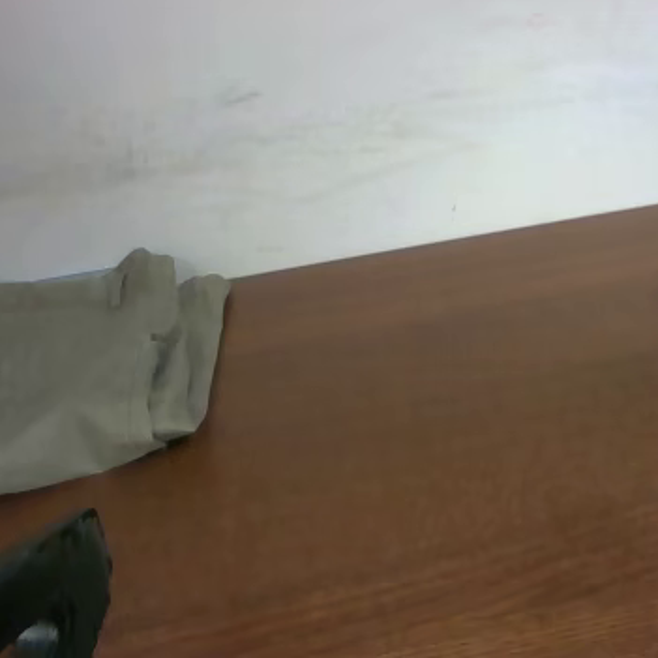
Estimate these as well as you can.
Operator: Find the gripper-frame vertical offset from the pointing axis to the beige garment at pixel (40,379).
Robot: Go 15.4 centimetres down.
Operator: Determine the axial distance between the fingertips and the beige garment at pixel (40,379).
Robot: I'd say 29.7 centimetres.
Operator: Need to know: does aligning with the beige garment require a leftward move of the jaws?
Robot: yes
